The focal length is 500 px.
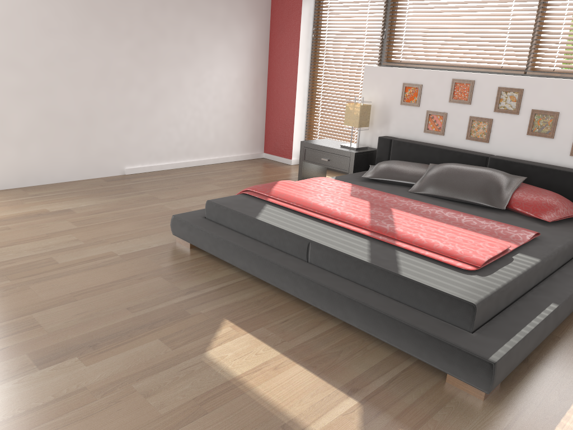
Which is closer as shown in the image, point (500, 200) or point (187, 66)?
point (500, 200)

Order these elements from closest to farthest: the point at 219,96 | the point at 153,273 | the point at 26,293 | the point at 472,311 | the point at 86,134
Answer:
1. the point at 472,311
2. the point at 26,293
3. the point at 153,273
4. the point at 86,134
5. the point at 219,96

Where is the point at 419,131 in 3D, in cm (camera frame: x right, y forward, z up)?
(124, 460, 78)

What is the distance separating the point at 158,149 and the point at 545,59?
145 inches

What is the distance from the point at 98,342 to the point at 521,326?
5.96ft

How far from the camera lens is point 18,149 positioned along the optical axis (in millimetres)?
4251

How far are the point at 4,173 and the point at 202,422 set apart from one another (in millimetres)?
3440

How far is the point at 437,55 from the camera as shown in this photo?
183 inches

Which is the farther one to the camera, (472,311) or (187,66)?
(187,66)

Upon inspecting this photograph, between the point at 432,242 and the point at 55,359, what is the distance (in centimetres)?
184

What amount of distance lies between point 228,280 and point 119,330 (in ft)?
2.37

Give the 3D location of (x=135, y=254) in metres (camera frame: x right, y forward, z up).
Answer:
(-0.94, 3.09, -0.25)

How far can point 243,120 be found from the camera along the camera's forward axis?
5926 millimetres

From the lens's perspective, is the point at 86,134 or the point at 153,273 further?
the point at 86,134

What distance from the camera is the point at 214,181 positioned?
16.4ft

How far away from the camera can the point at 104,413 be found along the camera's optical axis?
1.73 metres

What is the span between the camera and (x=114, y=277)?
276cm

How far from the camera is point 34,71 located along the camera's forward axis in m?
4.19

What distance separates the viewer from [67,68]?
437 cm

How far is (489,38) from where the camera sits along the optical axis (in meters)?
4.35

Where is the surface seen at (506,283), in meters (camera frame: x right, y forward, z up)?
(1.00, 2.26, -0.31)

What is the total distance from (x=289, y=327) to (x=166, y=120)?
11.3 ft

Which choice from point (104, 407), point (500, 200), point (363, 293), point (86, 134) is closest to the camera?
point (104, 407)
